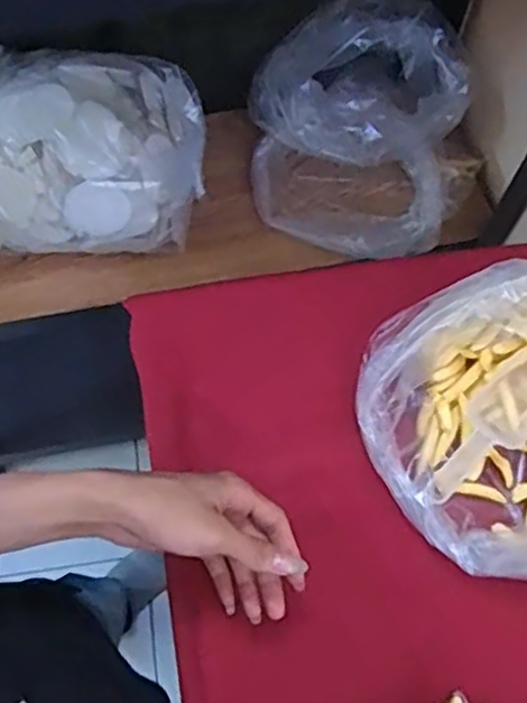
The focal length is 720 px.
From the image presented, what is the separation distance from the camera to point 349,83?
1031mm

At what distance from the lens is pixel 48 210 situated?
2.734ft

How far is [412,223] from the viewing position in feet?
3.114

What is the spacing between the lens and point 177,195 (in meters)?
0.850

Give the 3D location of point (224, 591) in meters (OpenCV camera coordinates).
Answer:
(-0.033, 0.186, 0.588)

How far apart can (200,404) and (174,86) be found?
41.5cm

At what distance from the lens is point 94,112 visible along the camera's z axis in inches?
31.23

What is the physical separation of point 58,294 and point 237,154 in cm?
35.3

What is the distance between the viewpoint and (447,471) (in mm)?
642

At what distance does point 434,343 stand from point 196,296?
239 mm

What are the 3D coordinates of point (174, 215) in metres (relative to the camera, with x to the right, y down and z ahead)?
(-0.115, -0.175, 0.894)

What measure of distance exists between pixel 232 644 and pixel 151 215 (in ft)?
1.576

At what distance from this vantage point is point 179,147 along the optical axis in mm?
844

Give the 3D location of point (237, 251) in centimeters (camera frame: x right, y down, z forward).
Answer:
(-3.8, -13.7, 95.2)

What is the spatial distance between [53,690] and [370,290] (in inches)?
17.51

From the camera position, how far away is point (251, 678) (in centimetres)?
58.1

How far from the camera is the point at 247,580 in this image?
1.876 ft
